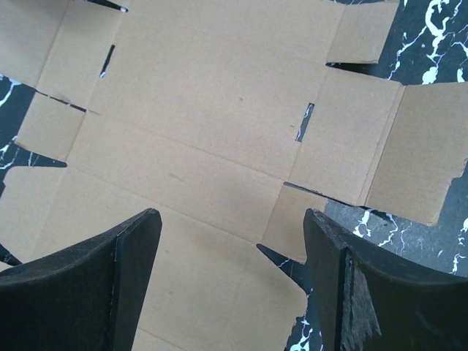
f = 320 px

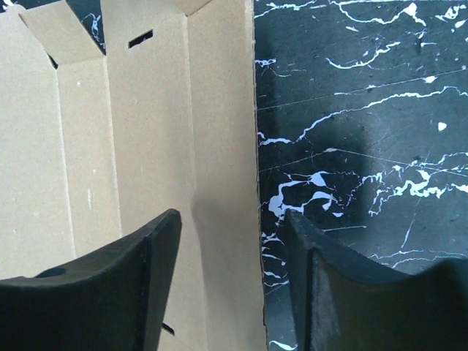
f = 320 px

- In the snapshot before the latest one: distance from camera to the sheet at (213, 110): 24.7 centimetres
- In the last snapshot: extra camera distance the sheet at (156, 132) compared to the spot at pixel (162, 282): 7.3 centimetres
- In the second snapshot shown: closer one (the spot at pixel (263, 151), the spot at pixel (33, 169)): the spot at pixel (263, 151)
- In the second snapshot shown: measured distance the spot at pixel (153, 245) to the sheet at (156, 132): 9.9 centimetres
